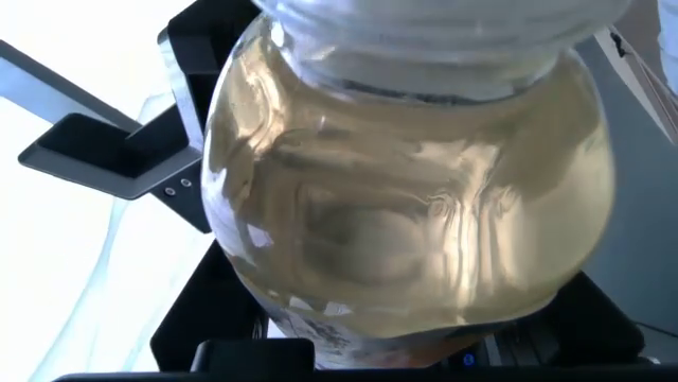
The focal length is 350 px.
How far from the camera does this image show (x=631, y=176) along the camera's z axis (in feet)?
4.00

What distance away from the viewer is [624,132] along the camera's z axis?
134.6cm

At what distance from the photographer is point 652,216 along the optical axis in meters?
1.09

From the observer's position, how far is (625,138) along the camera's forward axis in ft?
4.35

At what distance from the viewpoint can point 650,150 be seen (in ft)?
4.02

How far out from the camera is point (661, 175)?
1.15 m
